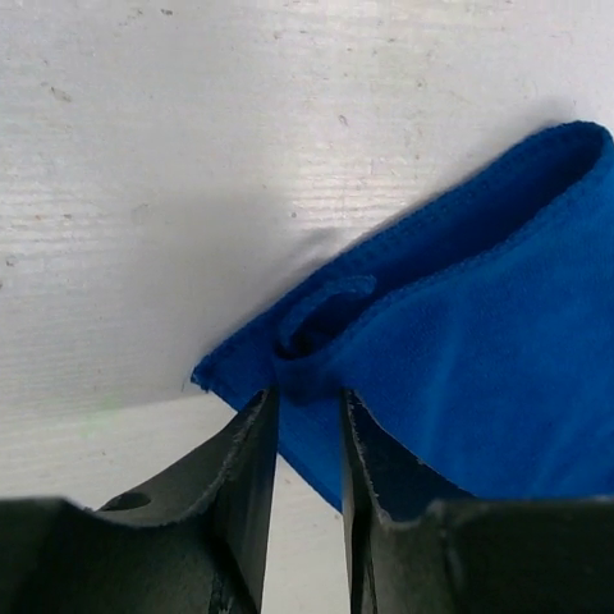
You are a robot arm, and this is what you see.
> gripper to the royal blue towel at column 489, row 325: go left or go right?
right
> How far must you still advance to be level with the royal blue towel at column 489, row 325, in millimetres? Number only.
24
